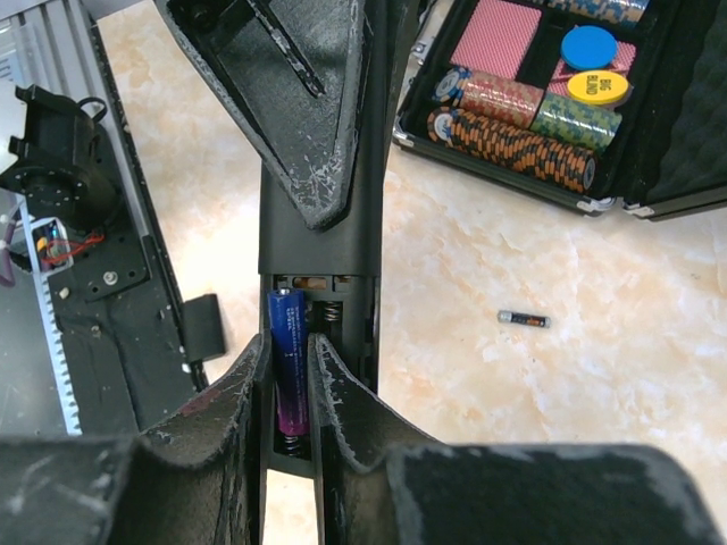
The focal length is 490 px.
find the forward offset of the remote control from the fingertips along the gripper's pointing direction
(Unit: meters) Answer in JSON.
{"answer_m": 0.016}
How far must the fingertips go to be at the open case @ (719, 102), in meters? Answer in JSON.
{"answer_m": 0.445}
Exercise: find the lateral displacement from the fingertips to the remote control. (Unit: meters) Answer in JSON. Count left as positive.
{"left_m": -0.017}
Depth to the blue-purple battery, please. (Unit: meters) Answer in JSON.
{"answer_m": 0.138}
